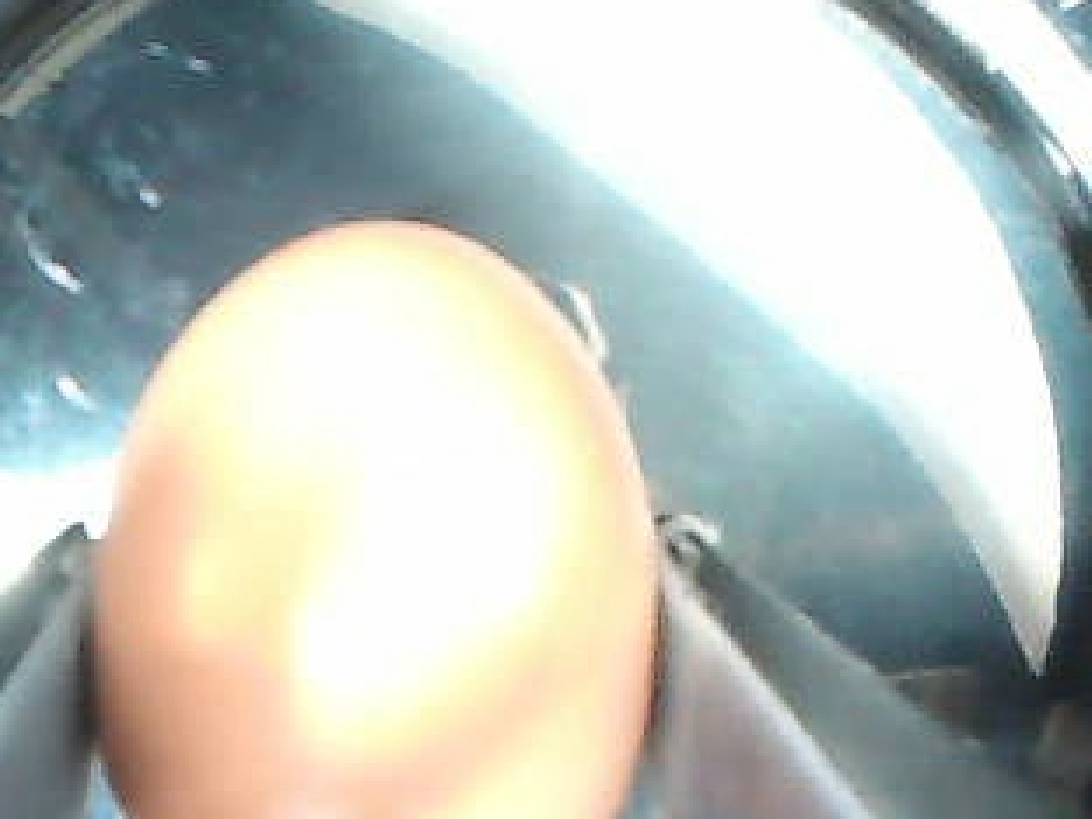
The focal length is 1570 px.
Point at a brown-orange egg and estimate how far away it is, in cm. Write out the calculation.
Position in the image: (372, 593)
Edge pixels: (92, 614), (656, 614)
Span in pixels = 656 − 92 = 564 px
True span ≈ 4.0 cm
Depth = focal length × true span / span in pixels = 1570 × 4.0 / 564 = 11.1 cm
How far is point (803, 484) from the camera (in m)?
0.16
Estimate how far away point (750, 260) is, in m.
0.16
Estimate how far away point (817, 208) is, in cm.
16.4
